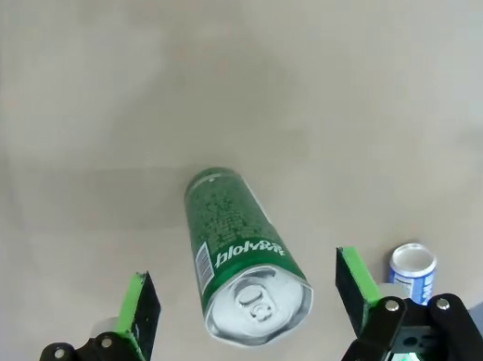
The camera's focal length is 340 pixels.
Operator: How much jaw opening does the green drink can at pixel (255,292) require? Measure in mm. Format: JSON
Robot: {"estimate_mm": 48}
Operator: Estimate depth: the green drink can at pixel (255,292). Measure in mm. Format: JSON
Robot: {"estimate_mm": 142}
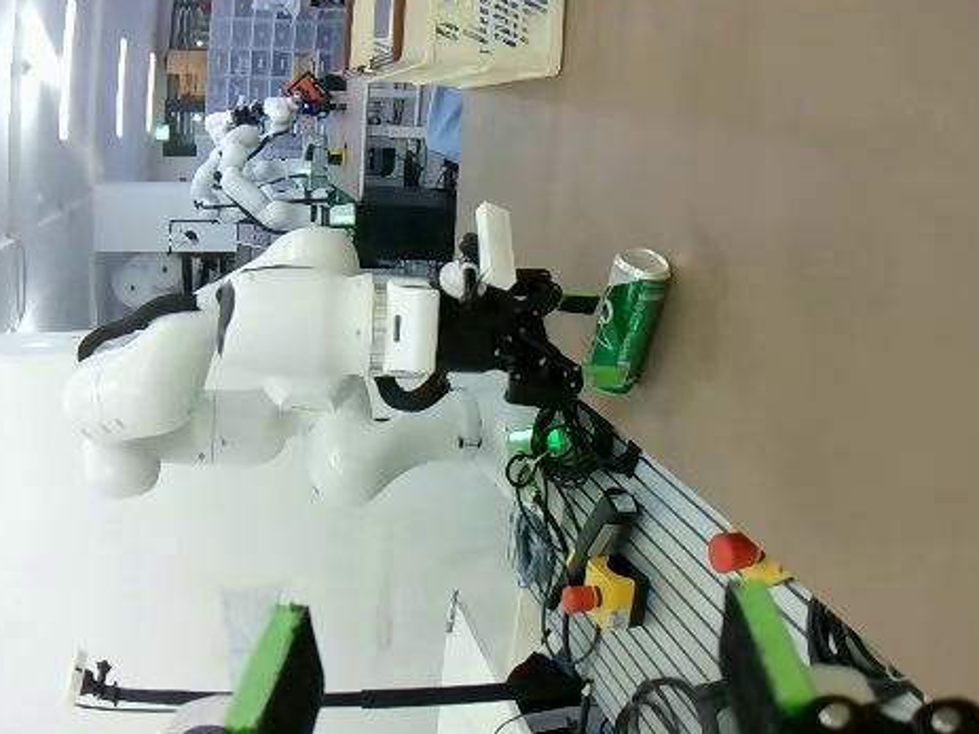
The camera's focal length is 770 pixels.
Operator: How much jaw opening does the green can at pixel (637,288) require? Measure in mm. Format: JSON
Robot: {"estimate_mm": 53}
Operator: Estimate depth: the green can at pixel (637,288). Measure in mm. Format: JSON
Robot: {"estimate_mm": 662}
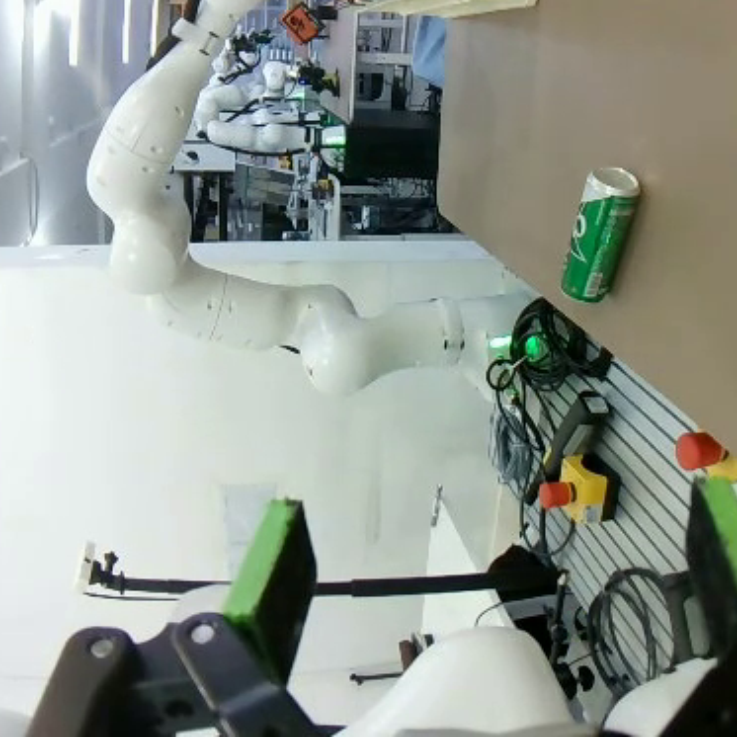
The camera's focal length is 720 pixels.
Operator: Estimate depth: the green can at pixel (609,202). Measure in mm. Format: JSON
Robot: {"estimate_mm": 663}
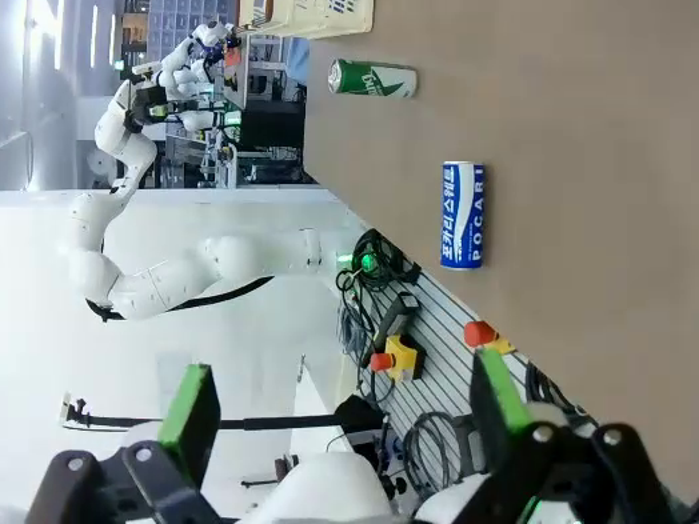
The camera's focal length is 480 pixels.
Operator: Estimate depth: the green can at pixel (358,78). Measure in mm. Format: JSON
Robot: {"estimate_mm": 708}
